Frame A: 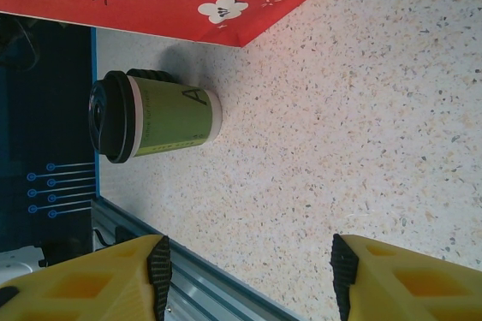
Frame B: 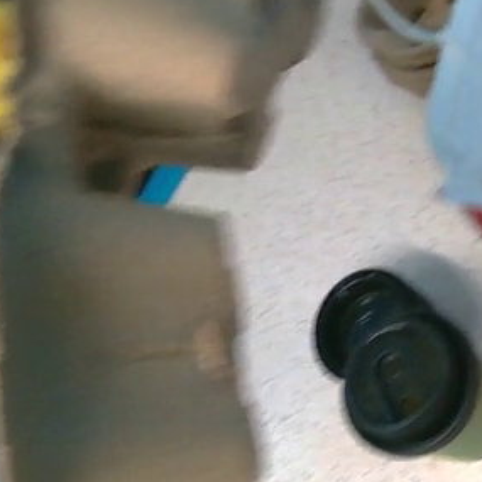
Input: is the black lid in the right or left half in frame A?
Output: left
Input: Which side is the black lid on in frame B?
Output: right
